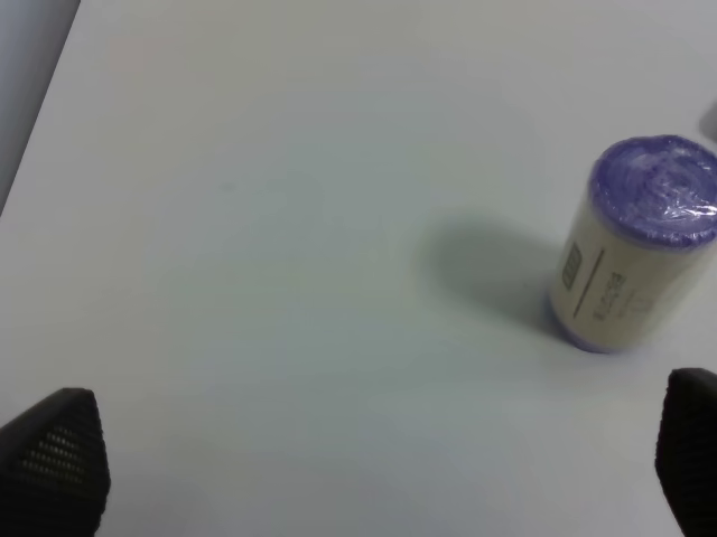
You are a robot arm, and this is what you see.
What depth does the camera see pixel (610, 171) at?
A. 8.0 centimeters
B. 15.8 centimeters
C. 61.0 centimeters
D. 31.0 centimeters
D. 31.0 centimeters

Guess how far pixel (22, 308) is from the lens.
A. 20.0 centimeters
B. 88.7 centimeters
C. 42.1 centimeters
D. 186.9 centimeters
C. 42.1 centimeters

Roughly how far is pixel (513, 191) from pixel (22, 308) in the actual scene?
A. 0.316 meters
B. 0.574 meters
A. 0.316 meters

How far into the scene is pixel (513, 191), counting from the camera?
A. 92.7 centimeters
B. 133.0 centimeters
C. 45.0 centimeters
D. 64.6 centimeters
C. 45.0 centimeters

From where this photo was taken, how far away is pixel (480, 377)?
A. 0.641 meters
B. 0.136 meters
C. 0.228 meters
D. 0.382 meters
D. 0.382 meters

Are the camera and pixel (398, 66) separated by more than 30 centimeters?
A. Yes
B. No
A. Yes

